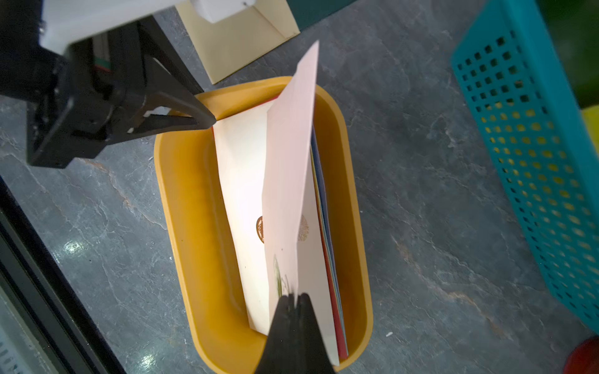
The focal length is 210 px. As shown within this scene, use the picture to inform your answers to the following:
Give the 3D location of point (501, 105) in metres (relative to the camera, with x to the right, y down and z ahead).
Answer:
(0.175, -0.064, 0.176)

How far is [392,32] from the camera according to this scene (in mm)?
223

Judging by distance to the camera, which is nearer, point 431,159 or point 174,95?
point 174,95

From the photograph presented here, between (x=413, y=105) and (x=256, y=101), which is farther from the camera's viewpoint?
(x=413, y=105)

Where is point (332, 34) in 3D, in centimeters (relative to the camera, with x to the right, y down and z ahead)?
(4.1, -15.3, 22.6)

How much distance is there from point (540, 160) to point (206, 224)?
300mm

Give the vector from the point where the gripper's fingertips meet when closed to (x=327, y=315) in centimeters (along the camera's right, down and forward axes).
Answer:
(2.3, 3.3, 5.1)

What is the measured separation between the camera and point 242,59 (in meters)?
0.232

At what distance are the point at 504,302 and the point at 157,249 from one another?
41.5cm

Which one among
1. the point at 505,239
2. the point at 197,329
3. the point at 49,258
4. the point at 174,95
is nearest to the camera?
the point at 174,95

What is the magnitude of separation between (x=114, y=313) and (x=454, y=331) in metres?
0.419

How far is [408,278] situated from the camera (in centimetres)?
24.5

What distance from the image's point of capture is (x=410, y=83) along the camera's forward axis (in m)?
0.227

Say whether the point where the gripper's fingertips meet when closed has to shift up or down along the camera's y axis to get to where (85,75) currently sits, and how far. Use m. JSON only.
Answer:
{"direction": "up", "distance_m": 0.097}

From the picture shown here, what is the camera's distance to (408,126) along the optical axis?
23.1 cm

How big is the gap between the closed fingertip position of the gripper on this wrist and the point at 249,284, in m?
0.122

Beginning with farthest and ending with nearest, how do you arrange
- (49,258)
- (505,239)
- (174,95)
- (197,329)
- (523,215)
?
1. (49,258)
2. (505,239)
3. (523,215)
4. (197,329)
5. (174,95)

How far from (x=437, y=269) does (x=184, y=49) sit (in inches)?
14.60

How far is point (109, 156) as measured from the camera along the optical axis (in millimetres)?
249

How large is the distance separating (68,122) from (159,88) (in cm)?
4.5

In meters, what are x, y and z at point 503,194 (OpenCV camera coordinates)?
(0.232, 0.008, 0.232)

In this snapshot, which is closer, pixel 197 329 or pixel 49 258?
pixel 197 329

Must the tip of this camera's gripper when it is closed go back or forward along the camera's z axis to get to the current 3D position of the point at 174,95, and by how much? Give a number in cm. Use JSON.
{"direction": "forward", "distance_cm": 4.0}

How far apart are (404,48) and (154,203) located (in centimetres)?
32.8

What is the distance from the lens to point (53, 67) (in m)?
0.094

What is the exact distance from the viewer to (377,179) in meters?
0.237

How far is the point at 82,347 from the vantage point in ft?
0.890
